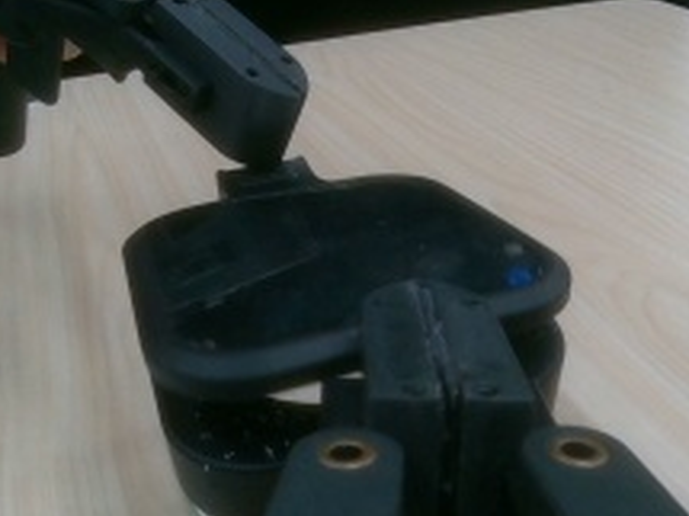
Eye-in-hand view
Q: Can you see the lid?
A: yep
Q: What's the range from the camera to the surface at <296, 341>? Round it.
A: 11 cm
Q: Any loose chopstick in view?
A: nope
